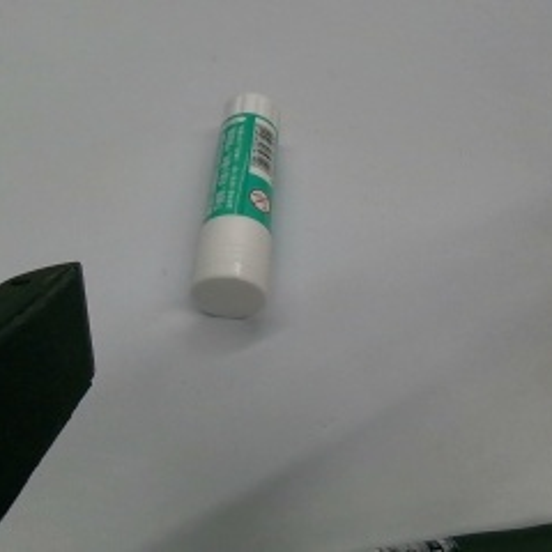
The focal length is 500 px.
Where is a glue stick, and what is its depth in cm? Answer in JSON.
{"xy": [233, 267], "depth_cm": 15.8}
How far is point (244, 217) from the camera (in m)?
0.170
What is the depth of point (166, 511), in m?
0.137
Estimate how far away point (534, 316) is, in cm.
19.6
